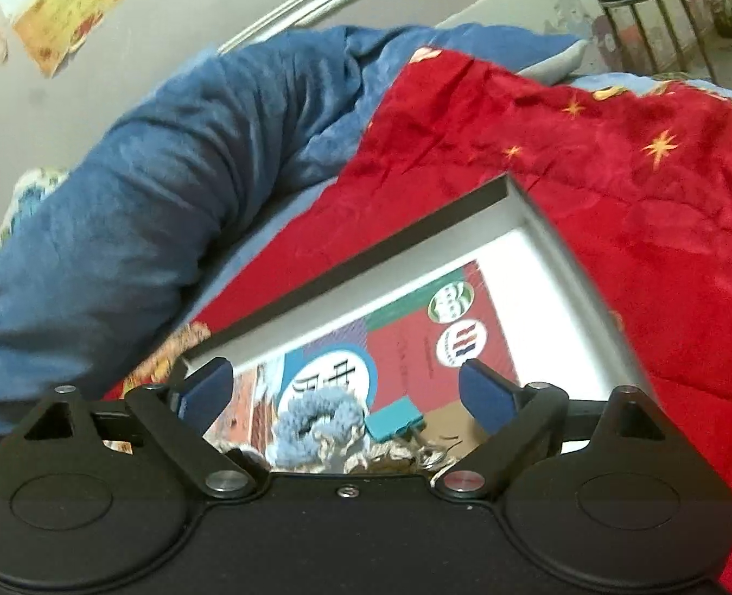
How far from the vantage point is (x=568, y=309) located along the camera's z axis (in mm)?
193

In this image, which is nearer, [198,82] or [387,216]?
[387,216]

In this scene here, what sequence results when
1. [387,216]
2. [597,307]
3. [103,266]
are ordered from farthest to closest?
1. [103,266]
2. [387,216]
3. [597,307]

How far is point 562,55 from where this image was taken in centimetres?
41.2

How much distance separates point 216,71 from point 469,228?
0.494m

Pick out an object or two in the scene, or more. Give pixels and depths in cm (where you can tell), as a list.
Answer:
- blue scrunchie (312, 431): 21.7 cm
- box (561, 260)

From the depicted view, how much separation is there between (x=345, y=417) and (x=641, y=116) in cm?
30.2

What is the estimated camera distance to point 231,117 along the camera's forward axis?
541mm

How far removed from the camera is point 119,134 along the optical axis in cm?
48.3

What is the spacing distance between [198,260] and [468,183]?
456 millimetres

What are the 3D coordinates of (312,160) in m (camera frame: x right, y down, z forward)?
(-0.087, -0.225, 0.636)

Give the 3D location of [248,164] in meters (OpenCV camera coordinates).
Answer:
(-0.185, -0.208, 0.596)

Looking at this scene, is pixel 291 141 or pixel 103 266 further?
pixel 291 141

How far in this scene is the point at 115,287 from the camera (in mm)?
481

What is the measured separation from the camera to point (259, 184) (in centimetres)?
63.2

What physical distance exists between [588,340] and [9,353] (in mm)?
680

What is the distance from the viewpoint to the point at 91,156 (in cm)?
47.1

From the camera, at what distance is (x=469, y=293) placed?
0.239 m
